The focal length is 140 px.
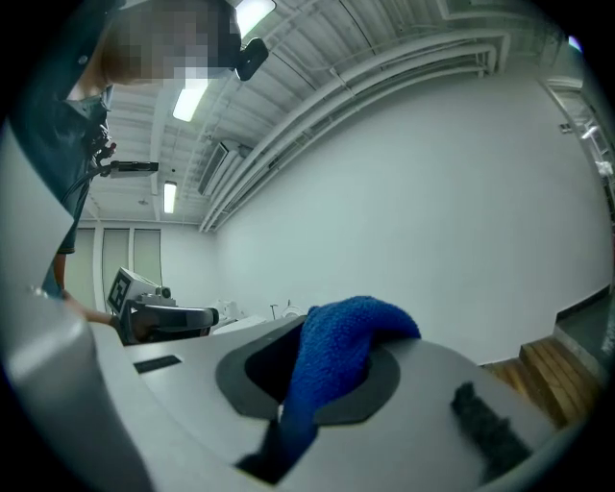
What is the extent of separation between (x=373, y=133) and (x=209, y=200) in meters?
3.359

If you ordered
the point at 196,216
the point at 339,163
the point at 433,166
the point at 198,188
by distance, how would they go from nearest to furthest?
1. the point at 433,166
2. the point at 339,163
3. the point at 198,188
4. the point at 196,216

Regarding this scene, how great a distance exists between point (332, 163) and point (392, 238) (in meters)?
0.963

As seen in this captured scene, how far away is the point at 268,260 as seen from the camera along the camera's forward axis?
6.965 feet

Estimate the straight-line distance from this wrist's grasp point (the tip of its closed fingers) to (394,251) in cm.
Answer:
114.0

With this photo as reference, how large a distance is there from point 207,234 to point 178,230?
2.741 feet

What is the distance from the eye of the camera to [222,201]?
2504 mm

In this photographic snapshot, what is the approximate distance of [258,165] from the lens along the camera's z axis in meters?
1.720

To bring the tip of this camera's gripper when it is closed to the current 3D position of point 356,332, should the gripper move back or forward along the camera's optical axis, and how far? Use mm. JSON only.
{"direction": "back", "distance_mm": 36}

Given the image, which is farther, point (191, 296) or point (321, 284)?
point (191, 296)

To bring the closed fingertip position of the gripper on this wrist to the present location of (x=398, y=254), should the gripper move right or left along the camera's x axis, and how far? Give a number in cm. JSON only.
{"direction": "right", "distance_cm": 68.4}

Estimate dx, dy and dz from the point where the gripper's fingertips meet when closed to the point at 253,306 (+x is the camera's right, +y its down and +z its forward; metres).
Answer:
(-1.050, 1.027, 2.353)

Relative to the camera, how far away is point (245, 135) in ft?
5.020

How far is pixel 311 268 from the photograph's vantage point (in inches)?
62.63

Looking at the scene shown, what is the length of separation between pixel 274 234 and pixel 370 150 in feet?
5.101

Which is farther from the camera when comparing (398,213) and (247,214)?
(247,214)

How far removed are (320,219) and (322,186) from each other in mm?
352

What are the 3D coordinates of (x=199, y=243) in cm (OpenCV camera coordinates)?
(-315.7, -11.4, 352.1)

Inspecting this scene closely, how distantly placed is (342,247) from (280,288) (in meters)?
1.127

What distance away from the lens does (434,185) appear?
811 mm

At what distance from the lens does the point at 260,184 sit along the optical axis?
212.5 cm

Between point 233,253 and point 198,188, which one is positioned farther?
point 233,253

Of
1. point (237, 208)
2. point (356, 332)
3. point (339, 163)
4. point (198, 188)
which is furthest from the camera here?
point (237, 208)

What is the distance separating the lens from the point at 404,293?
985mm

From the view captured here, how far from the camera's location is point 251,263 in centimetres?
245.7

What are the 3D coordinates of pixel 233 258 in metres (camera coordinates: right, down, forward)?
(-1.683, 0.229, 2.959)

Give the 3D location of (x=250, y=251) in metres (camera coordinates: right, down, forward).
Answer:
(-1.079, 0.066, 2.478)
